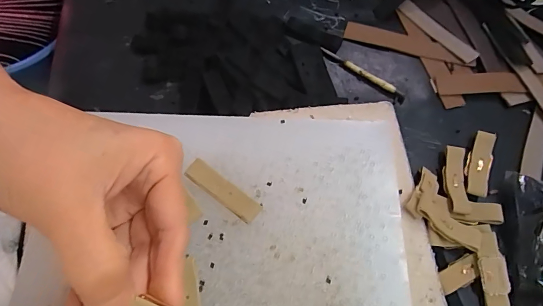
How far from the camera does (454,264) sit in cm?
28.6

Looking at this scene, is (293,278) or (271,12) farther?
(271,12)

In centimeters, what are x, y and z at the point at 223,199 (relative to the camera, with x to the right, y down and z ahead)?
(-3.4, 3.3, 26.0)

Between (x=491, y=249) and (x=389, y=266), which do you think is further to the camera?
(x=491, y=249)

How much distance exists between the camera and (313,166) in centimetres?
27.6

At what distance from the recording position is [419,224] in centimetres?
27.8

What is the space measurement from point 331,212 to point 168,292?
0.141m

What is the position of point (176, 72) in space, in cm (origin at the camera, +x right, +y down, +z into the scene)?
(-9.1, -7.6, 35.1)

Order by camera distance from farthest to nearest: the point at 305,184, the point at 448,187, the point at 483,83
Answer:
the point at 483,83
the point at 448,187
the point at 305,184

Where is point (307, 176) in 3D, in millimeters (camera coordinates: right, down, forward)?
(27, 18, 272)

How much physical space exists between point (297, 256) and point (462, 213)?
0.479 ft

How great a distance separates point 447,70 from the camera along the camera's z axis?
1.182 ft

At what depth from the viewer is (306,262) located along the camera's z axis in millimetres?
247

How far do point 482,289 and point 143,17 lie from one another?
0.384 m

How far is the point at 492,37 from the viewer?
37.3 centimetres

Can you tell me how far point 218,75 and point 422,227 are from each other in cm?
21.3

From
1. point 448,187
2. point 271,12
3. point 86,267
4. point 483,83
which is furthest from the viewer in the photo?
point 271,12

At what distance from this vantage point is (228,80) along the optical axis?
33.0 centimetres

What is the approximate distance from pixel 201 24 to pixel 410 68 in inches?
8.40

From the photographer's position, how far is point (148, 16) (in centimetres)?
36.6

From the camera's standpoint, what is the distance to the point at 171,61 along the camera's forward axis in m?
0.353

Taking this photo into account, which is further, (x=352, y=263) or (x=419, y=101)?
(x=419, y=101)

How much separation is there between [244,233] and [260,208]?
2.1 cm
